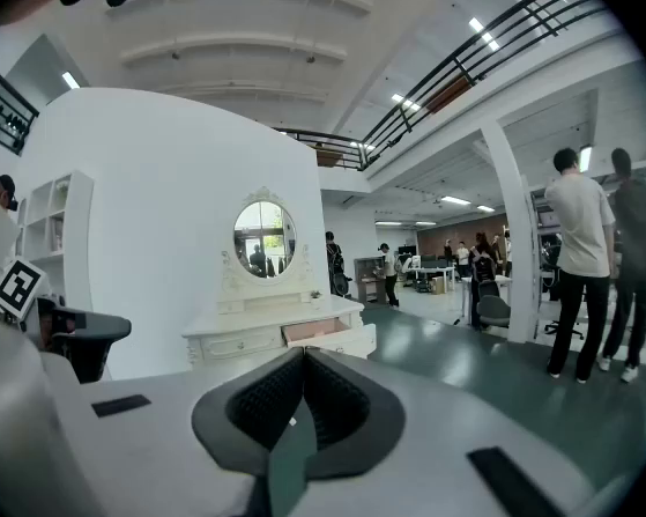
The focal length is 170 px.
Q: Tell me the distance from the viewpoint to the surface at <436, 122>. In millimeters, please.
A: 1788 mm
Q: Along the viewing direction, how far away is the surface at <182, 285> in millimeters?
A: 859 mm
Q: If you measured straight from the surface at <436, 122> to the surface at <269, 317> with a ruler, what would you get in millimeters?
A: 2964 mm
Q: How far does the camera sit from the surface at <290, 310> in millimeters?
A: 981 mm
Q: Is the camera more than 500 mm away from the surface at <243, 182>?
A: Yes
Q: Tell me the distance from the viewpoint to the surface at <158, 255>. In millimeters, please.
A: 783 mm
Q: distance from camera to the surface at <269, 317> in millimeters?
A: 867 mm
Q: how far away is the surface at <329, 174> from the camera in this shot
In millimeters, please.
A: 3072 mm
